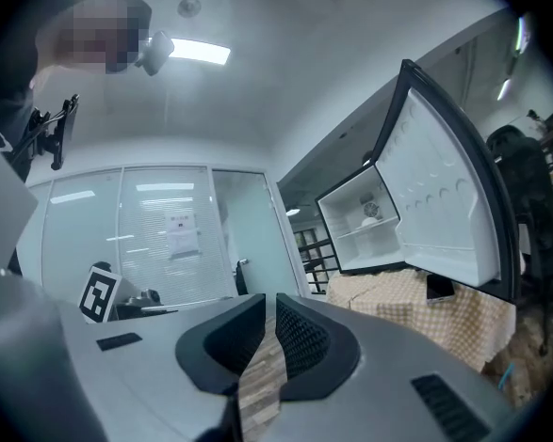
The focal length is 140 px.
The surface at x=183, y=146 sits 5.6 ft from the camera.
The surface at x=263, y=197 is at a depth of 7.4 ft.
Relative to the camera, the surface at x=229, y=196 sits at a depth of 6.4 ft.
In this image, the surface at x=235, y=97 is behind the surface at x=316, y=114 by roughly 0.8 ft.
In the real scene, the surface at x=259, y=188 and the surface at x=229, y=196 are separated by 1.8 ft, point to point.
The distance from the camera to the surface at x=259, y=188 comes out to 7.5 ft.
